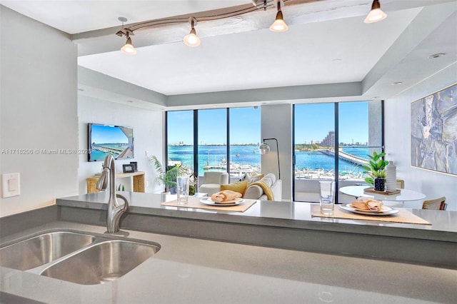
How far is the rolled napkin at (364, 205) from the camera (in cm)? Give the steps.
Edge pixels: (350, 203), (381, 208)
True span ~ 15.7 cm
Span in the image = sqrt((381 - 350)**2 + (208 - 203)**2) = 31 px
Focal length ~ 250 px
Depth = focal length * true span / span in the image = 250 * 15.7 / 31 = 126.6 cm
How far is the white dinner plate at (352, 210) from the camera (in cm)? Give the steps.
Edge pixels: (339, 208), (398, 211)
True span ~ 28.2 cm
Span in the image = sqrt((398 - 339)**2 + (211 - 208)**2) = 59 px
Depth = focal length * true span / span in the image = 250 * 28.2 / 59 = 119.5 cm
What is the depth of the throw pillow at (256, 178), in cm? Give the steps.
Edge pixels: (248, 182), (263, 175)
True span ~ 28.2 cm
Span in the image = sqrt((263 - 248)**2 + (182 - 175)**2) = 17 px
Depth = focal length * true span / span in the image = 250 * 28.2 / 17 = 414.7 cm
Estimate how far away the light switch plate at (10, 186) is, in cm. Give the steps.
Edge pixels: (10, 173), (10, 197)
True span ~ 14.0 cm
Span in the image = 197 - 173 = 24 px
Depth = focal length * true span / span in the image = 250 * 14.0 / 24 = 145.8 cm
